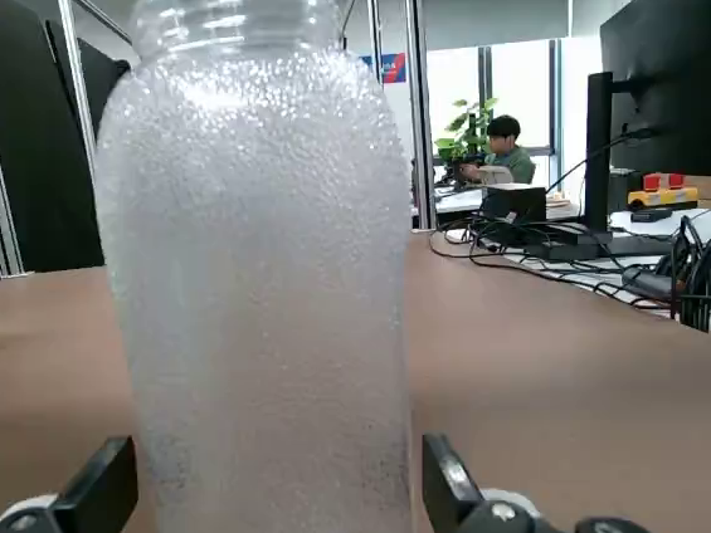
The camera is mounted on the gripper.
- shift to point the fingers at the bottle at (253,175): left 0.1 in, then up 3.2 in
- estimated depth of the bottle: 4.1 in
